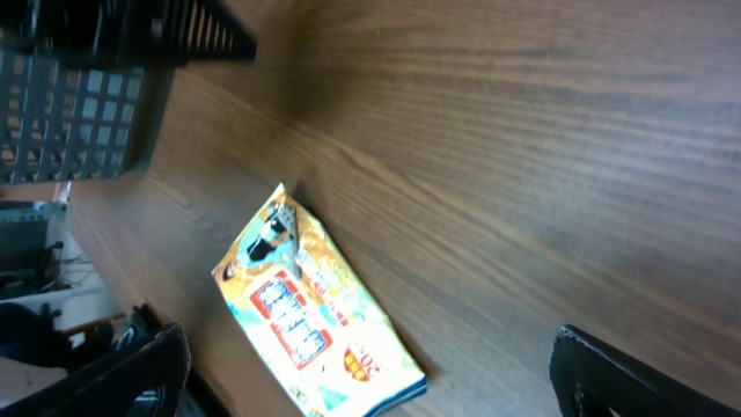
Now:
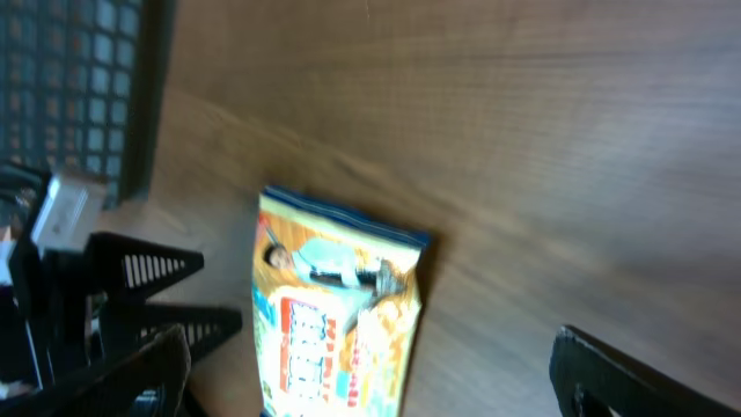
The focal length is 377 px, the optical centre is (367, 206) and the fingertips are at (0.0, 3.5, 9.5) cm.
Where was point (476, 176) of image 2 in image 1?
[462, 175]
